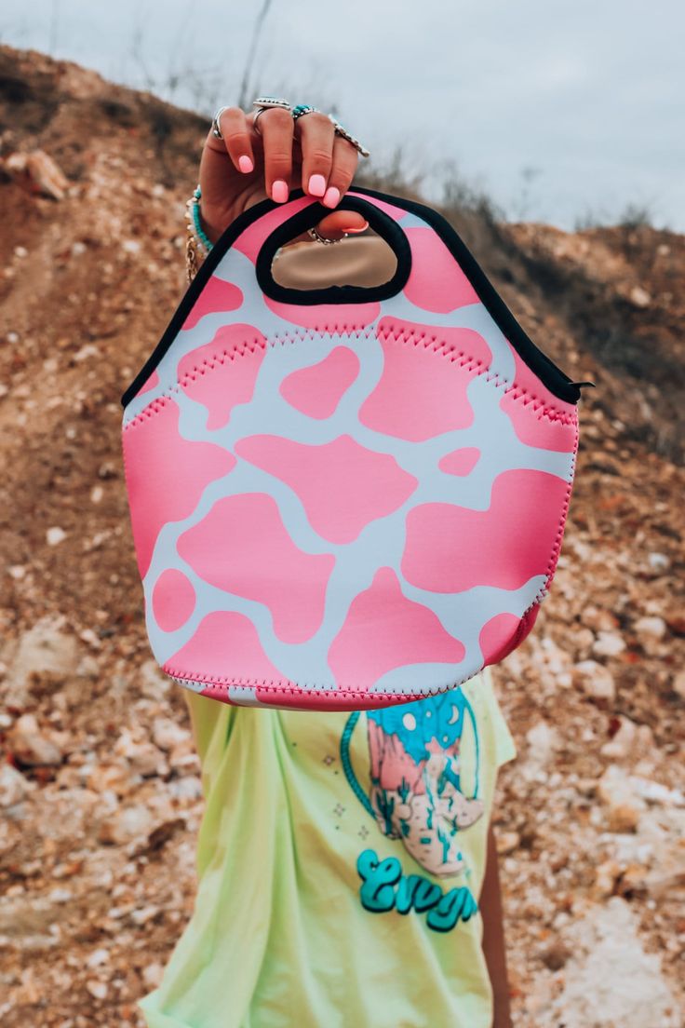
Grasp planning: width of the neoprene lunch bag at (344, 470) in cm?

roughly 29.3 centimetres

distance camera the neoprene lunch bag at (344, 470)
I need it in cm.

roughly 70.8 centimetres

How far is it from the beaded bracelet at (199, 236) over to the neoprene lunch bag at (344, 470) in cm?

roughly 20.3 centimetres

